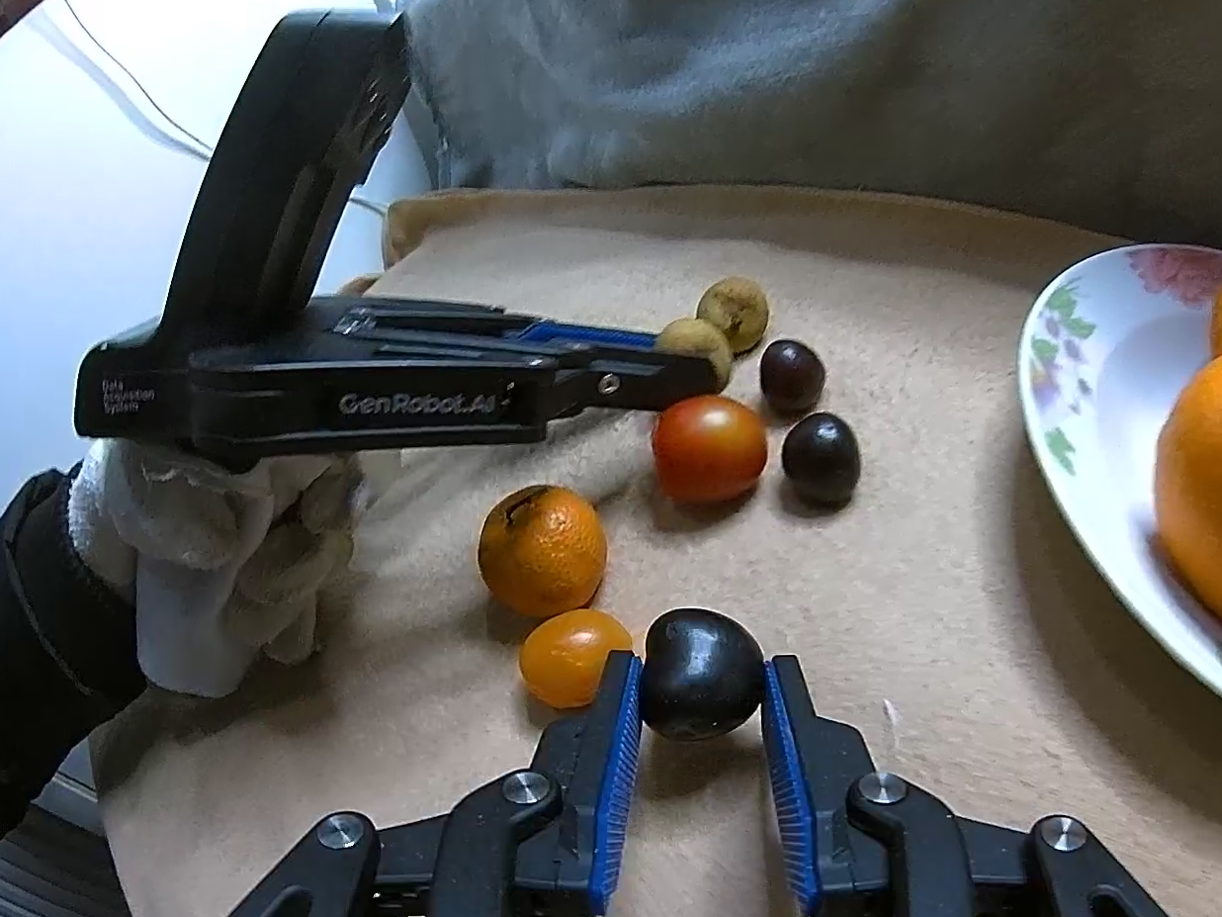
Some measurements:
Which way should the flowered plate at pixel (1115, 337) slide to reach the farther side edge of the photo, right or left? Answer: Left.
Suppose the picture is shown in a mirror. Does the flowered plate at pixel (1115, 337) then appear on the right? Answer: No.
